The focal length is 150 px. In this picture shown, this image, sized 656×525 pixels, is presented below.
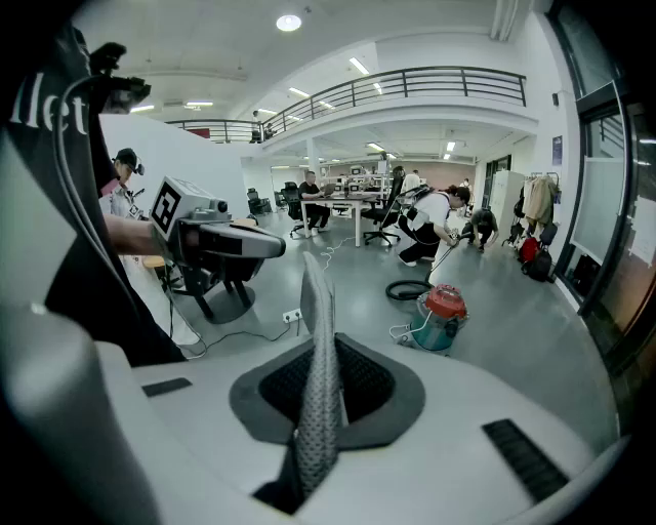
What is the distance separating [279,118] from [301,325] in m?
6.514

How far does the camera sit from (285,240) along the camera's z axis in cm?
299.7

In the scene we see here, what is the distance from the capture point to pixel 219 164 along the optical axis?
2.827 m

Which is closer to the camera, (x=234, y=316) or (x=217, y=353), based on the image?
(x=217, y=353)

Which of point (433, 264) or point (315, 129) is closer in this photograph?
point (433, 264)

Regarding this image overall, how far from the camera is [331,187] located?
269.8cm

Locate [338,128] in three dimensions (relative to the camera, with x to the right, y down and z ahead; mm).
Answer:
(251, -3369, 3312)

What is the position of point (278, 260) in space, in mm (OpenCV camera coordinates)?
(-748, 31, 2220)

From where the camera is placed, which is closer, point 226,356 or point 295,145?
point 226,356

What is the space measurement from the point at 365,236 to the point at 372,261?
890mm

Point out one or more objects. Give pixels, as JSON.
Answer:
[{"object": "dust bag", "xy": [315, 296]}]

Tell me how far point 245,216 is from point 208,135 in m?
3.187

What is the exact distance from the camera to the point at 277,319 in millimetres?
1245

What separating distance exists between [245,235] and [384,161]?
422.1 cm

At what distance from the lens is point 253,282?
1753mm

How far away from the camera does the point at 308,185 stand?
2863 millimetres

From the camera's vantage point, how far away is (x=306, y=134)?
151.91 inches

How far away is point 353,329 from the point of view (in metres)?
1.129
